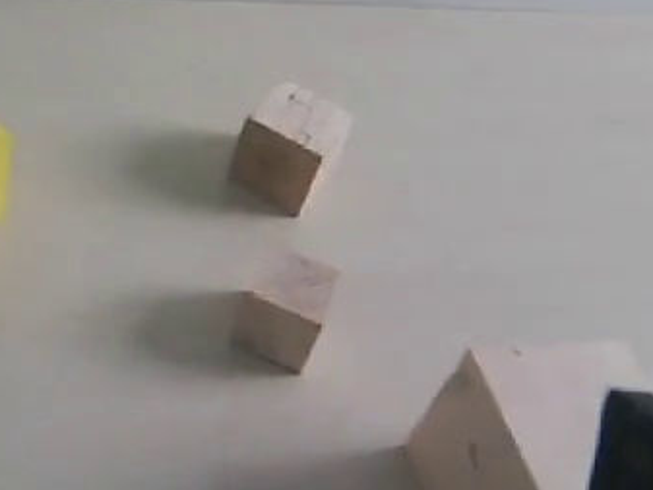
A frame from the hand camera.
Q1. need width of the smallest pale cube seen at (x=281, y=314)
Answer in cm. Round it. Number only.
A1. 4

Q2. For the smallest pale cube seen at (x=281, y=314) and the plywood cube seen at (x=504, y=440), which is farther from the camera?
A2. smallest pale cube

